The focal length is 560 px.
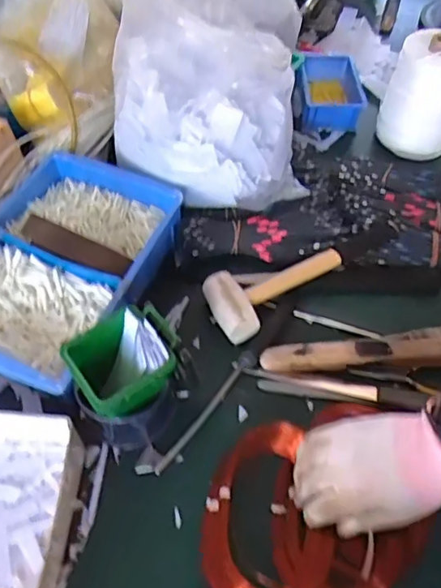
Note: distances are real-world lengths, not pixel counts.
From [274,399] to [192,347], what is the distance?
0.114m

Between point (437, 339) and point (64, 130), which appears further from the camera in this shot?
point (64, 130)

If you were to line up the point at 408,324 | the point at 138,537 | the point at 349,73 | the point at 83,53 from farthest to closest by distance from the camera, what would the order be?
the point at 349,73, the point at 83,53, the point at 408,324, the point at 138,537

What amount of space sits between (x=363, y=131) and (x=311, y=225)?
0.935ft

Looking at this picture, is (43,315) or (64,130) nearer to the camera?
(43,315)

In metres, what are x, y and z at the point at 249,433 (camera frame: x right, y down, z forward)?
(0.030, 0.143, 0.587)

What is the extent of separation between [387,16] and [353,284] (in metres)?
0.717

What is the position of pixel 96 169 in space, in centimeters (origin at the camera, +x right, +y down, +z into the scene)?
(-16.6, -16.6, 72.8)

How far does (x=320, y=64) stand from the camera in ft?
3.085

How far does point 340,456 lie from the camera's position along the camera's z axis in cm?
51.8

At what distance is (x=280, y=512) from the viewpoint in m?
0.564

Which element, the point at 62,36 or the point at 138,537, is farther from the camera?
the point at 62,36

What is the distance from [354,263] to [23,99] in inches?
19.74

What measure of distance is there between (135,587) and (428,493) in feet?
0.912

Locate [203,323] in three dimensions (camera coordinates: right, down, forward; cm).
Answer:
(-2.0, 3.5, 68.6)

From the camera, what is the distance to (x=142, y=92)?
64.4cm

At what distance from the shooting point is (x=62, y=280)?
652mm

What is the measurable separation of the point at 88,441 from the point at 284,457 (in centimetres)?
20.8

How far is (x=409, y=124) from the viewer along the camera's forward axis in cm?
82.9

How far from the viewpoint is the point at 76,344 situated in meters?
0.539

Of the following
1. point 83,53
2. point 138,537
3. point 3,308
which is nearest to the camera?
point 138,537

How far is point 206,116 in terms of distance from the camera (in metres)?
0.642

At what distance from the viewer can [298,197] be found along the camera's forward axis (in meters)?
0.742
